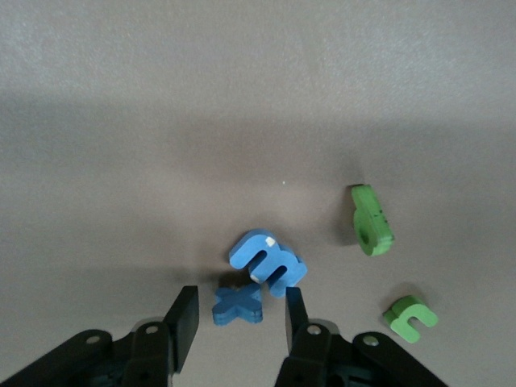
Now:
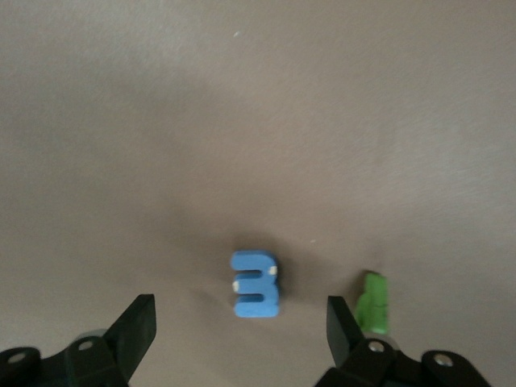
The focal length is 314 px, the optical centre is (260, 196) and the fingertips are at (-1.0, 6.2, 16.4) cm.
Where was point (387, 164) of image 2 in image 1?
[323, 68]
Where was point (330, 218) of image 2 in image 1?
[291, 150]
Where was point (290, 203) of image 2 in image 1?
[244, 156]
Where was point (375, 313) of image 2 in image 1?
[375, 223]
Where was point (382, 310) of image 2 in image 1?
[381, 217]
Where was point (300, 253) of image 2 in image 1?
[278, 201]
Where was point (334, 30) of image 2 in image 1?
out of view
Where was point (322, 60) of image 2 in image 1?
out of view
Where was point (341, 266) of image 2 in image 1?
[323, 194]
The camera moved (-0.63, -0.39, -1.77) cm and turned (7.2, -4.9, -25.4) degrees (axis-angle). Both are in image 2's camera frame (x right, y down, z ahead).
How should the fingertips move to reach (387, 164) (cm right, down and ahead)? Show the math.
In image 1: (323, 68)
Lens distortion: small
Without the rotation = (323, 68) rotated by (-7.2, 4.9, 25.4) degrees = (388, 152)
Disparity in y = 152 − 164 = -12 px
Pixels from centre = 152 − 196 = -44 px
Depth = (focal length × move down − pixels from centre × move ahead) / disparity = (314 × (-0.39) − (-44) × (-1.77)) / (-12) = (-122.46 − 77.88) / (-12) = -200.34 / (-12) = 16.7 cm
Right of the camera = (x − centre x) × depth / focal length = (387 − 260) × 16.7 / 314 = 6.8 cm
Down from the camera = (y − centre y) × depth / focal length = (164 − 196) × 16.7 / 314 = -1.7 cm
From the fingertips = (right, down, depth) − fingertips = (6.8, -1.7, 16.7) − (-1.0, 6.2, 16.4) = (7.8, -7.9, 0.3) cm
Is that point where the fingertips would close? no
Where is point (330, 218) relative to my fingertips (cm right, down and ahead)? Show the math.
In image 1: (291, 150)
Lens distortion: small
Without the rotation = (291, 150) rotated by (-7.2, 4.9, 25.4) degrees = (326, 212)
Disparity in y = 212 − 218 = -6 px, too small to triangulate
Depth by eye ≈ 16.5 cm
Right of the camera = (x − centre x) × depth / focal length = (330 − 260) × 16.5 / 314 = 3.7 cm
Down from the camera = (y − centre y) × depth / focal length = (218 − 196) × 16.5 / 314 = 1.2 cm
From the fingertips = (right, down, depth) − fingertips = (3.7, 1.2, 16.5) − (-1.0, 6.2, 16.4) = (4.7, -5.0, 0.1) cm
Is that point where the fingertips would close? no
